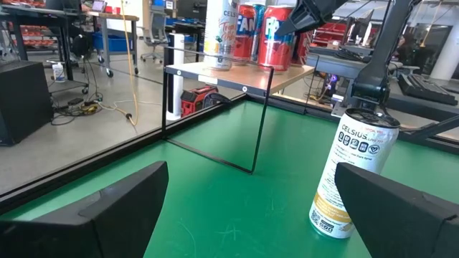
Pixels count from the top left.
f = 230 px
Operator: If I want the fingers aimed exactly at the white can at column 224, row 16, how do I shift them without going forward? (Unit: centimeters)
Robot: 2.4 centimeters left, then 10.4 centimeters up
Operator: Determine whether the gripper is lined up with the red can at column 276, row 46 to a tolerance of 4 centimeters. True or false?
Robot: false
Operator: How far is it, along the gripper's heading, from the fingertips to the white can at column 224, row 16? (Unit: centimeters)
Robot: 33.4 centimeters
